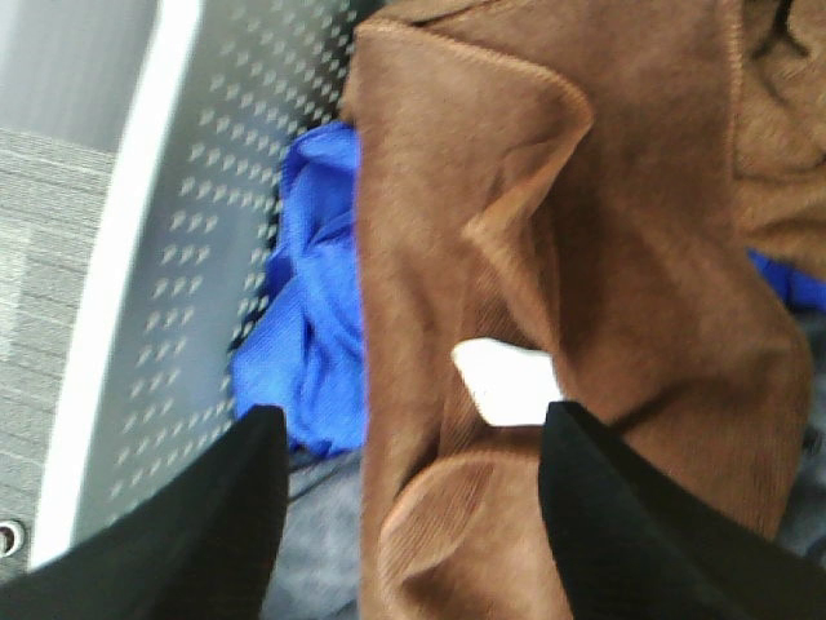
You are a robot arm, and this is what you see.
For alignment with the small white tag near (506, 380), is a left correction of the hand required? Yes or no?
no
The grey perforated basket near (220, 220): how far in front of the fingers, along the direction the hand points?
about 10.6 cm
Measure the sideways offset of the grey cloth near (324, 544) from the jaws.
3.1 cm to the left
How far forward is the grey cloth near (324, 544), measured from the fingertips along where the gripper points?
about 8.8 cm
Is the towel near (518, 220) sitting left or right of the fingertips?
right
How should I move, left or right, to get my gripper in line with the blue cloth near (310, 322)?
left
